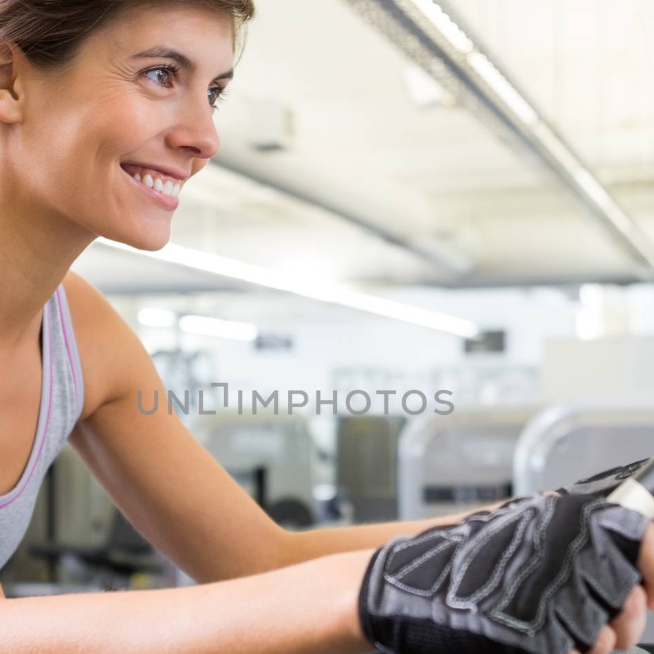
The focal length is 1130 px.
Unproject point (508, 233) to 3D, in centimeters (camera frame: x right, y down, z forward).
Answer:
(176, -90, 1111)

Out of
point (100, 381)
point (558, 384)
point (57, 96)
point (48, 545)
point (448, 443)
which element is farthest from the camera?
point (558, 384)

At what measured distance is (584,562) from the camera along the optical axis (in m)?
0.54

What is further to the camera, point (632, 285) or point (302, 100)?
point (632, 285)

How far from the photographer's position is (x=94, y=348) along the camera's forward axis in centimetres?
111

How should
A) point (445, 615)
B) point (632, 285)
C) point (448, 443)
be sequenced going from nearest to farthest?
point (445, 615) → point (448, 443) → point (632, 285)

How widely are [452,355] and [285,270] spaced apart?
7.23 meters

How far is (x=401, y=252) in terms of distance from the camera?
1095 cm

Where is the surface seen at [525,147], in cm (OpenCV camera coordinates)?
(90, -81, 522)

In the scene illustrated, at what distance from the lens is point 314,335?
18749 mm

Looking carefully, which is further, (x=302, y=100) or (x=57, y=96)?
(x=302, y=100)

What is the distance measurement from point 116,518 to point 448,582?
5968 mm

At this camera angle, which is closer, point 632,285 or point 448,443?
point 448,443

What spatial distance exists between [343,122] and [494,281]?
3116 millimetres

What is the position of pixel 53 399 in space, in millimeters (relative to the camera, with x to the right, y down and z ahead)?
(-252, 67, 1031)

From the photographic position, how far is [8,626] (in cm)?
63

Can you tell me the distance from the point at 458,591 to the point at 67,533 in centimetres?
621

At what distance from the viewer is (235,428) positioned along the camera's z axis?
21.4 feet

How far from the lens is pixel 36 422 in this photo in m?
1.01

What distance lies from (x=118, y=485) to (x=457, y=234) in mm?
9558

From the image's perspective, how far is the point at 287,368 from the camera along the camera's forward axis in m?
18.8

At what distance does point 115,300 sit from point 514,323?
722cm

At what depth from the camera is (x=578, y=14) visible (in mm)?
6273
